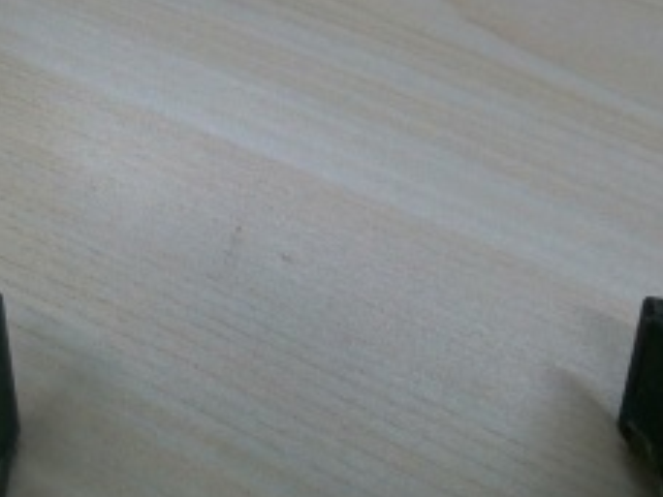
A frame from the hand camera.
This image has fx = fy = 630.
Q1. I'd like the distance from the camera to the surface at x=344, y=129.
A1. Somewhere near 0.125m.

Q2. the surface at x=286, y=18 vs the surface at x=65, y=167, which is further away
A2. I'd go with the surface at x=286, y=18.

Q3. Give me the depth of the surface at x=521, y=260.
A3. The depth is 0.115m.

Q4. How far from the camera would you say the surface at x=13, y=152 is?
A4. Its depth is about 0.115m.

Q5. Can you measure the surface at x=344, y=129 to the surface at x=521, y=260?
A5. I'd say 0.041m.

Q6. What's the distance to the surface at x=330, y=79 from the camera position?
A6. 0.131m or so.

